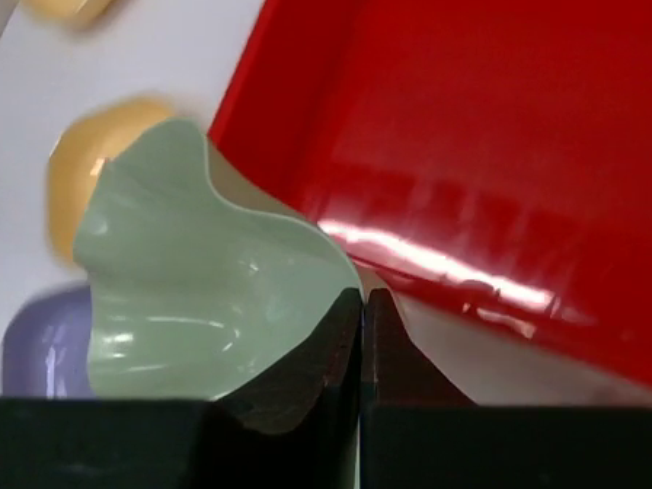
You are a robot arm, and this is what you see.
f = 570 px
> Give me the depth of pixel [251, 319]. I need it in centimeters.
I'd estimate 20.5 centimeters.
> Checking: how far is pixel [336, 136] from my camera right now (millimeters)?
Somewhere near 457 millimeters.
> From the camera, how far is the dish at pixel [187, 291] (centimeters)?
Roughly 21.0 centimeters from the viewpoint.
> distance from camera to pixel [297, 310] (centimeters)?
It's 19.3 centimeters away.
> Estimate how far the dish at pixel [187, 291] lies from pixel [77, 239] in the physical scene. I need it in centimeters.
Around 4.3 centimeters.
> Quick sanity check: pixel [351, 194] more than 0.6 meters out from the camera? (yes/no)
no
